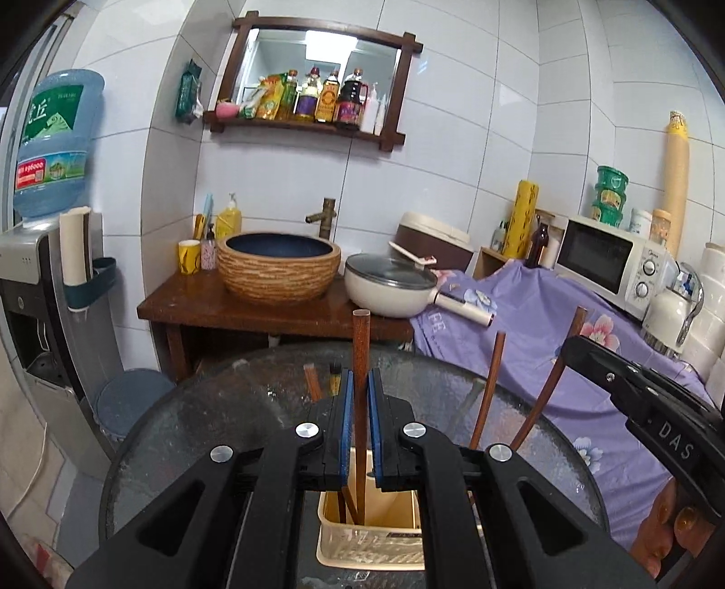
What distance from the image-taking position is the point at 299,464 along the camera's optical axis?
69mm

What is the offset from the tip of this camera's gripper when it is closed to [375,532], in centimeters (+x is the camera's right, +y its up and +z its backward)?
(0.9, -11.8, -1.1)

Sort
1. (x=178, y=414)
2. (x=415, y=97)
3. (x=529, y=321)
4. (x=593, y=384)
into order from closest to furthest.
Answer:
(x=178, y=414) < (x=593, y=384) < (x=529, y=321) < (x=415, y=97)

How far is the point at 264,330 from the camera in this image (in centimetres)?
68.6

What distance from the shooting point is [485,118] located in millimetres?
973

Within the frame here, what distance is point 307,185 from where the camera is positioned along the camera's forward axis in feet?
3.250

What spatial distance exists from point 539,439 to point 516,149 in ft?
4.204

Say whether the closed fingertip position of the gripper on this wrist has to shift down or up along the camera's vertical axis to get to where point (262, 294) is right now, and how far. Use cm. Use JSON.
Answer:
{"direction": "up", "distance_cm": 6.3}

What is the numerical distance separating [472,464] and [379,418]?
0.034 m

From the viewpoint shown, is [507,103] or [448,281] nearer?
[448,281]

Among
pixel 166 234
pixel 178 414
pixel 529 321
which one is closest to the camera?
pixel 178 414

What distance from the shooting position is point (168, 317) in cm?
61.9

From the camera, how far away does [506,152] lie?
3.475 feet

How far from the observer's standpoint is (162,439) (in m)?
0.295

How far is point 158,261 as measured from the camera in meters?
0.698

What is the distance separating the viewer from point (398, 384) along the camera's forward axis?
1.778 ft

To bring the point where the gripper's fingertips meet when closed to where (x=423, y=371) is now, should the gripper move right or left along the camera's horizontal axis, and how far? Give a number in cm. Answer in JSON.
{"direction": "right", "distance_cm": 13.7}

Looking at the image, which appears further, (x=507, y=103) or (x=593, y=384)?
(x=507, y=103)

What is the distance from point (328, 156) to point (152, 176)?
2.117 ft

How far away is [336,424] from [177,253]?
40.33 inches

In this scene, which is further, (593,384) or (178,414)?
(593,384)

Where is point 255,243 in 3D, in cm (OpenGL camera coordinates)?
(-37.0, 21.2, -90.2)

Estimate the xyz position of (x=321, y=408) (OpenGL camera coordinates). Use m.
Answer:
(-0.015, -0.038, -0.097)

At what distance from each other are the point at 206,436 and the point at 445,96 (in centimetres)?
136.9

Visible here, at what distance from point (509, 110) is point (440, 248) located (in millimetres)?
869

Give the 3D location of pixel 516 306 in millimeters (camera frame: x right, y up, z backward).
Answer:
(556, -7, -893)

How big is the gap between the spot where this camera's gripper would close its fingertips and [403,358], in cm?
52.4
